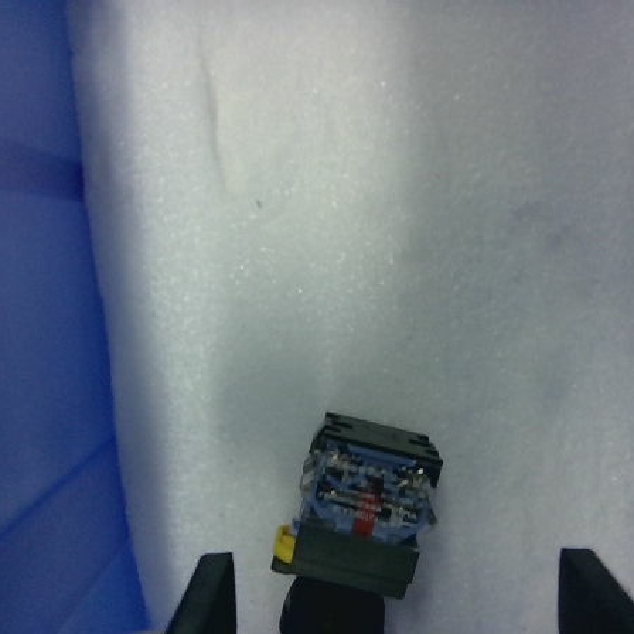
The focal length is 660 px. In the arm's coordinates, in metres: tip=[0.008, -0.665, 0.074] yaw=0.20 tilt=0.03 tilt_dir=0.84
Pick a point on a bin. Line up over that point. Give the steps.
Bin: pixel (13, 572)
Where the gripper would land: (387, 550)
Gap right in the image ≈ -0.084 m
Gap up in the image ≈ 0.011 m (measured parallel to the ground, though from here the point appears below the landing spot)
Image right, in the arm's axes = (cos(yaw), sin(yaw)) = (cos(0.20), sin(0.20)) = (0.980, 0.199)
Image up, in the arm's axes = (-sin(yaw), cos(yaw)) = (-0.199, 0.980)
Move = gap right · image right + gap up · image up = -0.084 · (0.980, 0.199) + 0.011 · (-0.199, 0.980) = (-0.085, -0.006) m
Target = tip + move = (0.008, -0.665) + (-0.085, -0.006) = (-0.077, -0.671) m
Length of the move = √((-0.085)² + (-0.006)²) = 0.085 m
Lined up to begin with (within 0.02 m)? 0.085 ≥ 0.02, so no
